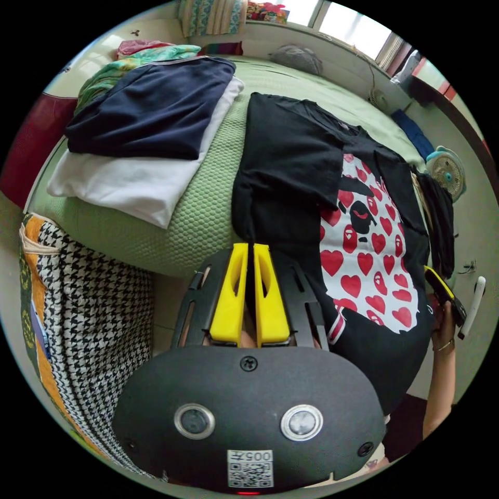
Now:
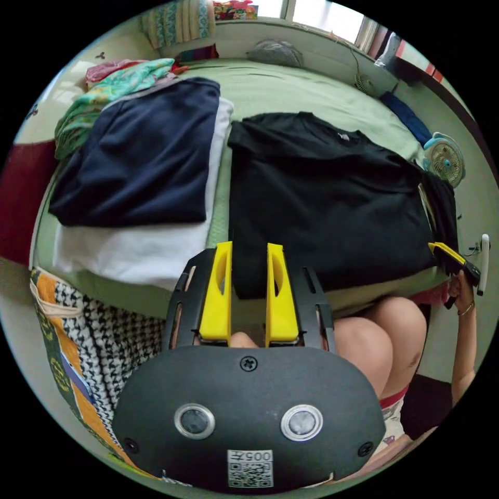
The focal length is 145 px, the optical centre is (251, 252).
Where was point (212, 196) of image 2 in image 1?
[208, 142]
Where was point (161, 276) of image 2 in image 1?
[142, 197]
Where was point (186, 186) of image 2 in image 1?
[187, 127]
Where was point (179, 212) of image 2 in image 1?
[176, 145]
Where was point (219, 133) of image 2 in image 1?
[227, 98]
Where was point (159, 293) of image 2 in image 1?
[135, 224]
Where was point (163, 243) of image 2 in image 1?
[153, 170]
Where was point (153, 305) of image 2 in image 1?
[126, 241]
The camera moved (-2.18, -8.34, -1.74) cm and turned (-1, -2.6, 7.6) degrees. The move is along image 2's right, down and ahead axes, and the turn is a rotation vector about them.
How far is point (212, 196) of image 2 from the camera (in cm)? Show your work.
Match in image 1: (208, 142)
Lens distortion: too large to triangulate
Depth: about 20.3 cm
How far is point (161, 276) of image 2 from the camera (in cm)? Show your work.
Match in image 1: (142, 197)
Lens distortion: too large to triangulate
Depth: about 16.5 cm
